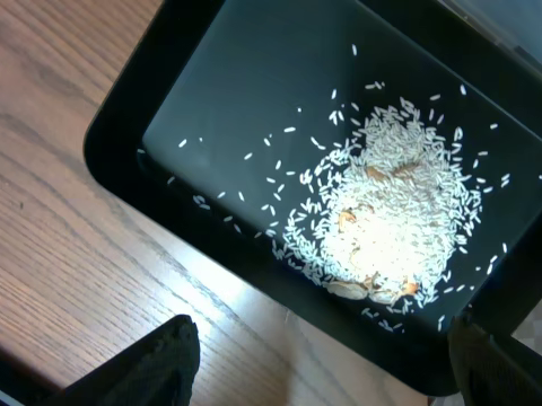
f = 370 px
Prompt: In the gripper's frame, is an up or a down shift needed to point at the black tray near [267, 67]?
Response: up

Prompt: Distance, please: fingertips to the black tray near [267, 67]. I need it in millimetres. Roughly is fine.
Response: 188 mm

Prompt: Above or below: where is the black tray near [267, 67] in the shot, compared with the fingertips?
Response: above

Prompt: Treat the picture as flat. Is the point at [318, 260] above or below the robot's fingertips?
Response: above

